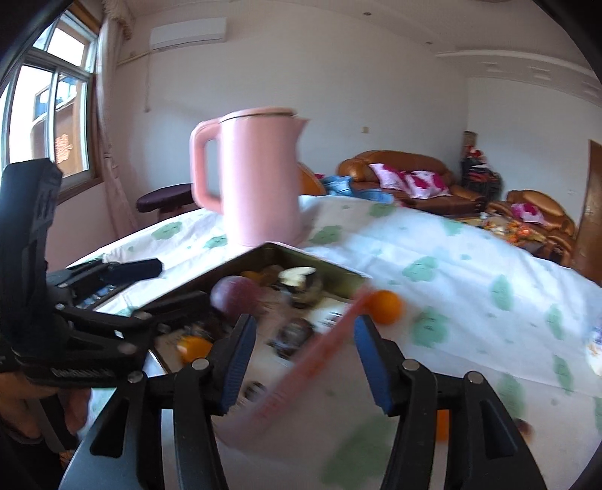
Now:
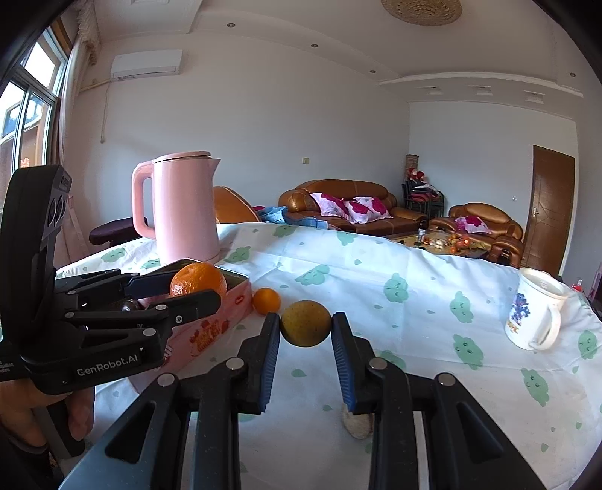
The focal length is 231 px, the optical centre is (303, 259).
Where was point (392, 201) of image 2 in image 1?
[450, 178]
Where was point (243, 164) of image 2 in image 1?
hidden
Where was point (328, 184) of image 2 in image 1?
[388, 155]
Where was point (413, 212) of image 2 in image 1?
[471, 192]
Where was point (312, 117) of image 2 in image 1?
[370, 85]
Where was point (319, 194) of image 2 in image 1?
[379, 165]
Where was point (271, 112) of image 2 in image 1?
[328, 79]
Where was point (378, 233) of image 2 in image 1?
[440, 211]
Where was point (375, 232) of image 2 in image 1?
[436, 209]
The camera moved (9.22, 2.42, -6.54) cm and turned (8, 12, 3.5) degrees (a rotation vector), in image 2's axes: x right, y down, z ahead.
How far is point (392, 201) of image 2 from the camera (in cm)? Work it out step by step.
Match in image 1: (450, 178)
Lens distortion: too large to triangulate
Estimated depth ≈ 352.3 cm
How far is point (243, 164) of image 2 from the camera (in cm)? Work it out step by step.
Match in image 1: hidden, so can't triangulate
Estimated depth ≈ 246.3 cm
